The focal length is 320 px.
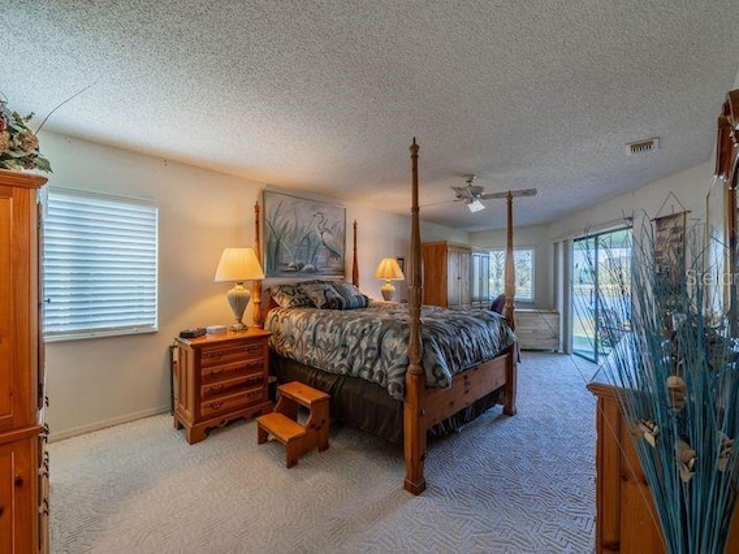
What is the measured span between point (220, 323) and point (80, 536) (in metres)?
1.94

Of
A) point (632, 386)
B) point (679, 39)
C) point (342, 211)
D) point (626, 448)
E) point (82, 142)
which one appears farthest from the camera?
point (342, 211)

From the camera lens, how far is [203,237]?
3.17 m

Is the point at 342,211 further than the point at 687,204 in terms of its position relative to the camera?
Yes

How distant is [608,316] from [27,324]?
5.72 feet

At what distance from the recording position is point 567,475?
2.10 metres

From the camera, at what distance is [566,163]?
9.79ft

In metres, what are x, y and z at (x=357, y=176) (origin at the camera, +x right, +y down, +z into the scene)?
(-0.13, -1.07, 3.39)

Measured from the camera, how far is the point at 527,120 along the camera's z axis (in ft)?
7.17

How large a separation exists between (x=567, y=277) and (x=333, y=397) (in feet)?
15.2

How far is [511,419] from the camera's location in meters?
2.91

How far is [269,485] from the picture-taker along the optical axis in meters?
1.96

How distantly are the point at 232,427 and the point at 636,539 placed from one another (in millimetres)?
2650

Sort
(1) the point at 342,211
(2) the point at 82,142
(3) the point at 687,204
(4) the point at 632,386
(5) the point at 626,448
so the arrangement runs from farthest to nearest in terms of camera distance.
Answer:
1. (1) the point at 342,211
2. (3) the point at 687,204
3. (2) the point at 82,142
4. (5) the point at 626,448
5. (4) the point at 632,386

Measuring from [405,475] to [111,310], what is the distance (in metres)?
2.65

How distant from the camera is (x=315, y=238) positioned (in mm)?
4080

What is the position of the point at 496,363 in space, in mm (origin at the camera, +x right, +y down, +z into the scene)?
(1117, 763, 2838)

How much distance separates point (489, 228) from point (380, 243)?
300 centimetres

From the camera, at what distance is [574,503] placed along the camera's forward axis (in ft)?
6.02

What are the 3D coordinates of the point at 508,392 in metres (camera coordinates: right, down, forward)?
(1.30, 1.08, 3.02)

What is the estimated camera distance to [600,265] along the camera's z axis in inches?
39.6

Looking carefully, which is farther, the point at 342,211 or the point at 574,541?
the point at 342,211

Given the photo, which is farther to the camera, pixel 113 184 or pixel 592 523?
pixel 113 184
